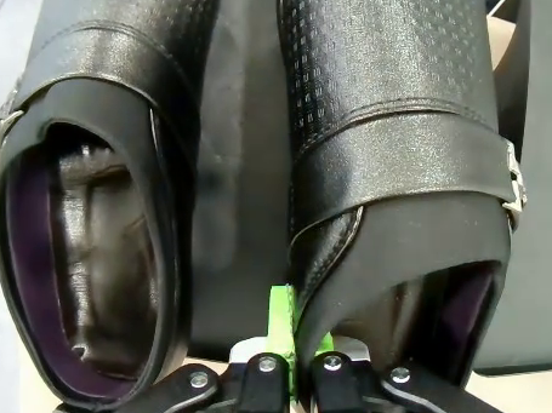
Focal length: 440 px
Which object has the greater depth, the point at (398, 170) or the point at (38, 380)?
Comparing how far the point at (398, 170) and the point at (38, 380) are from the camera, the farther is the point at (38, 380).
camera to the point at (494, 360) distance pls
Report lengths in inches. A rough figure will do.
Measured from the camera, the point at (494, 360) is 9 inches away.
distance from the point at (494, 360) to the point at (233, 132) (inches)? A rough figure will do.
In the real scene, the point at (494, 360) and the point at (233, 132) are separated by 8 inches, point to point.
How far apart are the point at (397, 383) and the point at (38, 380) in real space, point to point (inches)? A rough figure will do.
The actual distance between the point at (397, 383) and the point at (38, 380) is close to 12 inches.
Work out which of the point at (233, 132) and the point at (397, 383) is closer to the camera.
Of the point at (233, 132) and the point at (397, 383), the shallower in depth is the point at (397, 383).
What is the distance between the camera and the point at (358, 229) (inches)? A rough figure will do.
Seen from the camera, the point at (358, 229) lies at a depth of 4 inches.
